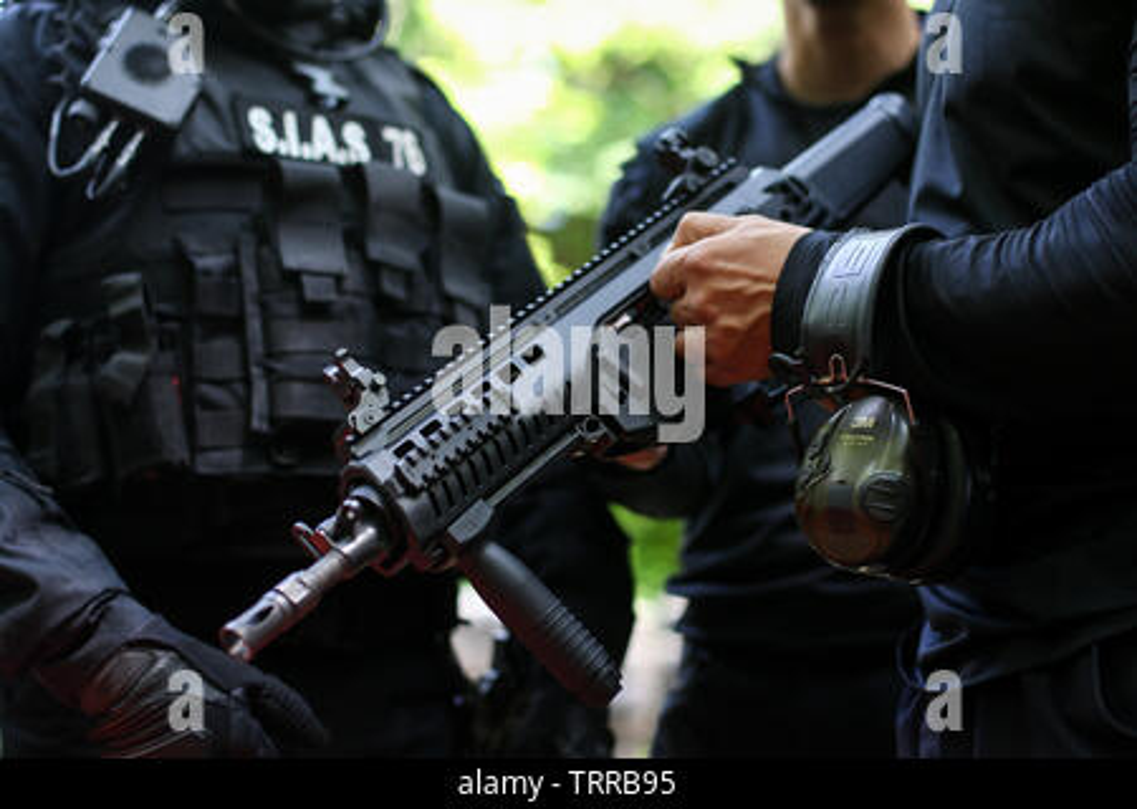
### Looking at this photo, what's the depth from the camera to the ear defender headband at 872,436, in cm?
Roughly 111.8cm from the viewpoint.

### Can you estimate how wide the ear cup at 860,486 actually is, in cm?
The ear cup at 860,486: about 7.5cm.

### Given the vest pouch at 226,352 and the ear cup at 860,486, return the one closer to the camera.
The ear cup is in front.

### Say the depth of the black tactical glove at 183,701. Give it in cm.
It's 120.7cm away.

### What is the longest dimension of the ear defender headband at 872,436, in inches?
My estimate is 8.1in.

